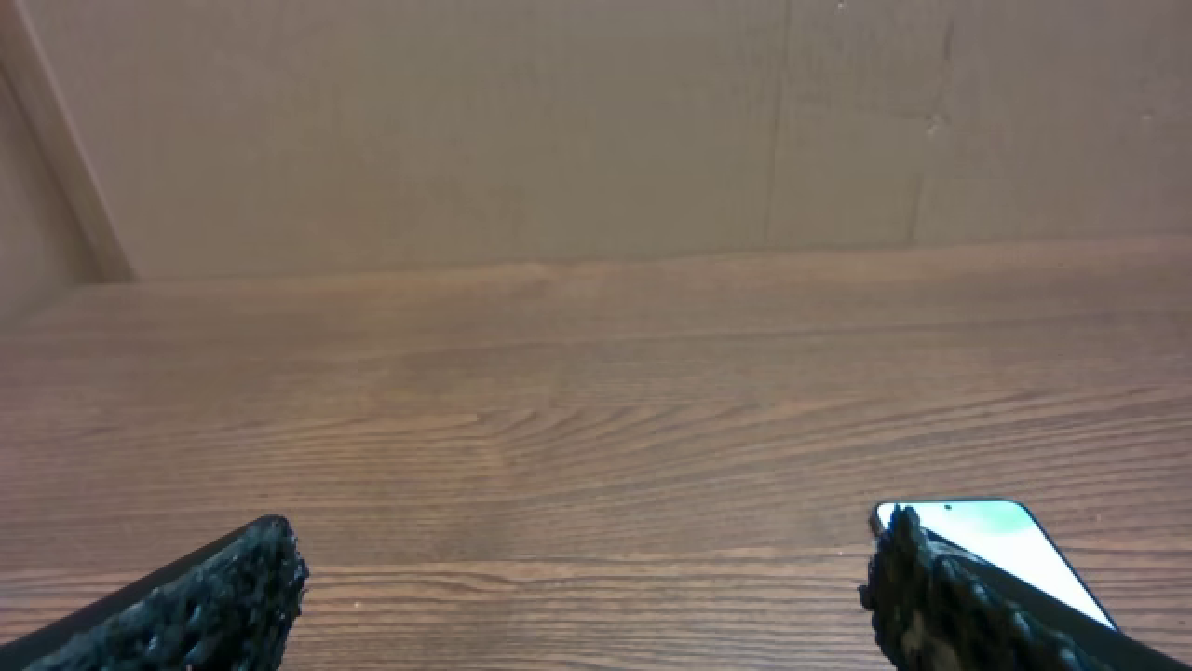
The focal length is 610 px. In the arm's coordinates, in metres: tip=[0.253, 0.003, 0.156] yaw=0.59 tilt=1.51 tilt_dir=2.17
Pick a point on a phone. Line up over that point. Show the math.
Phone: at (991, 528)
Going straight down, the gripper lands: below the picture
Error right in the picture ≈ 0.186 m
Error up in the picture ≈ 0.141 m
Picture right, in the arm's axes = (cos(yaw), sin(yaw)) = (cos(0.59), sin(0.59)) = (0.831, 0.556)
Picture up, in the arm's axes = (-sin(yaw), cos(yaw)) = (-0.556, 0.831)
Move = error right × picture right + error up × picture up = 0.186 × (0.831, 0.556) + 0.141 × (-0.556, 0.831) = (0.076, 0.221) m
Target = tip + move = (0.253, 0.003) + (0.076, 0.221) = (0.329, 0.224) m
Length of the move = √(0.076² + 0.221²) = 0.234 m
Lined up before the move (within 0.02 m)? 0.234 ≥ 0.02, so no
